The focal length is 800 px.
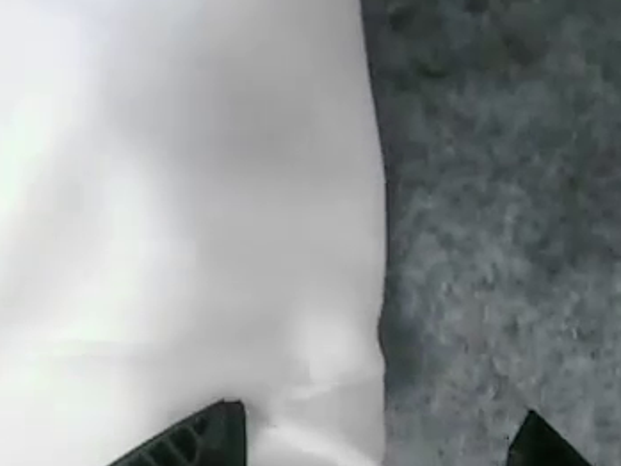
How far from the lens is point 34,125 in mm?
122

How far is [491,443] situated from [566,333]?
28 millimetres

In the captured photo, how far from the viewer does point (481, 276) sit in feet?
0.464

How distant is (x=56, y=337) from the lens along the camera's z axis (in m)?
0.131

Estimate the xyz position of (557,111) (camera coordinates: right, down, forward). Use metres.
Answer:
(0.039, -0.019, 0.130)

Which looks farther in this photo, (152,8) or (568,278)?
(568,278)

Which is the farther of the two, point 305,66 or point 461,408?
point 461,408

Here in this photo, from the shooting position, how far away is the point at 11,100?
0.122 m

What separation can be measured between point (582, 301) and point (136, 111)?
0.084 meters

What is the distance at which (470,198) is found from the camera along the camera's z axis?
0.444 feet

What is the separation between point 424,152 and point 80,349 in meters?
0.065

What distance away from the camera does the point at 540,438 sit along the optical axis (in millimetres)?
118

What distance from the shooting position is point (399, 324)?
145mm

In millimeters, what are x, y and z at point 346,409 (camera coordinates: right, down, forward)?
(6, 30, 133)

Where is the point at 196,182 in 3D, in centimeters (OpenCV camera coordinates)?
(-1.7, -0.8, 12.3)

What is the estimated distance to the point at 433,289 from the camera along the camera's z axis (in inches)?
5.60

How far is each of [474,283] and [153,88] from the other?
64 millimetres

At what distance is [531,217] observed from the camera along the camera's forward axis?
5.40 inches

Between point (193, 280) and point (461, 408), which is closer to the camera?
point (193, 280)

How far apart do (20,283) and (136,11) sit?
0.150 ft

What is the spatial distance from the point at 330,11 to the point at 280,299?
4.4 centimetres
